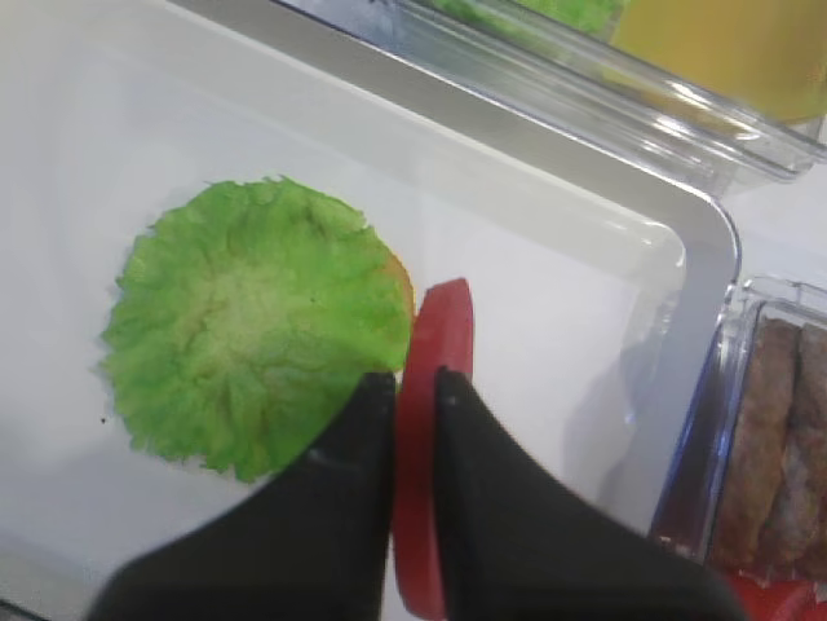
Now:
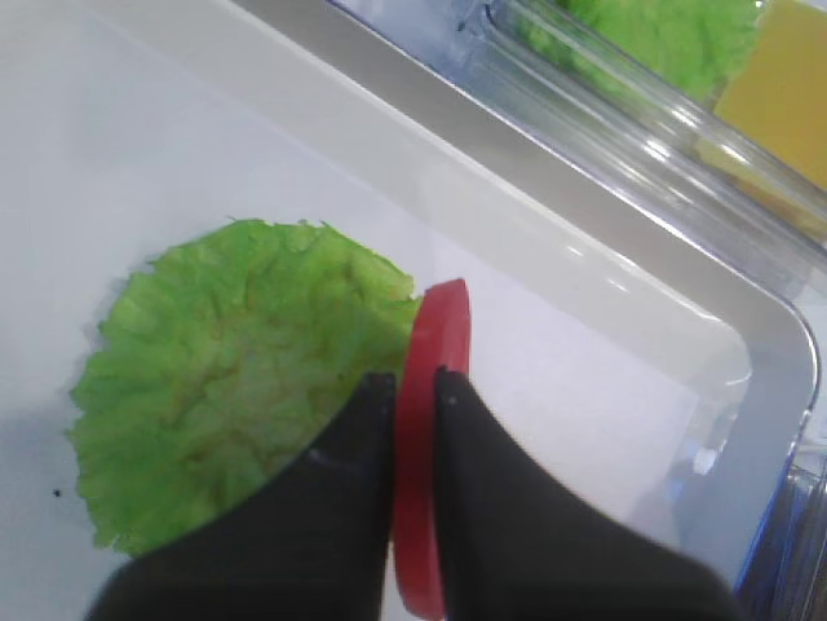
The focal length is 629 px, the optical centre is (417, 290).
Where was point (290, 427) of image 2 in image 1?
[276, 344]
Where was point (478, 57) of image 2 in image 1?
[399, 24]
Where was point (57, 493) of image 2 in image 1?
[103, 420]
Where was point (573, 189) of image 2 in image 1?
[499, 123]
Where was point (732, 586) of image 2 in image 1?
[676, 443]
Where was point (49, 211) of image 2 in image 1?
[71, 200]
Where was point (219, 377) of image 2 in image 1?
[214, 310]
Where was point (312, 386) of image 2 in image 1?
[290, 310]
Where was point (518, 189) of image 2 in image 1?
[457, 132]
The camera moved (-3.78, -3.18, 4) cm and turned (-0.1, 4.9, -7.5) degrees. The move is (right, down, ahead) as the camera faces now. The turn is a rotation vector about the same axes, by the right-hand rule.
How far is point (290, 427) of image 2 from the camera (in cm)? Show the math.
In image 1: (276, 344)
Lens distortion: small
With the camera's turn undone = (276, 344) rotated by (0.1, -4.9, 7.5) degrees = (212, 321)
Parallax in y = 321 - 427 = -106 px
Pixels from centre = 321 - 290 = 31 px
Depth = (focal length × move down - pixels from centre × move ahead) / parallax = (629 × (-3.18) - 31 × 4) / (-106) = (-2000.22 - 124) / (-106) = -2124.22 / (-106) = 20.0 cm
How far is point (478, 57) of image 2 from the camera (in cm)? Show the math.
In image 1: (399, 24)
Lens distortion: small
With the camera's turn undone = (399, 24) rotated by (0.1, -4.9, 7.5) degrees = (380, 18)
Parallax in x = 380 - 478 = -98 px
Pixels from centre = 380 - 417 = -37 px
Depth = (focal length × move right - pixels from centre × move ahead) / parallax = (629 × (-3.78) - (-37) × 4) / (-98) = (-2377.62 - (-148)) / (-98) = -2229.62 / (-98) = 22.8 cm
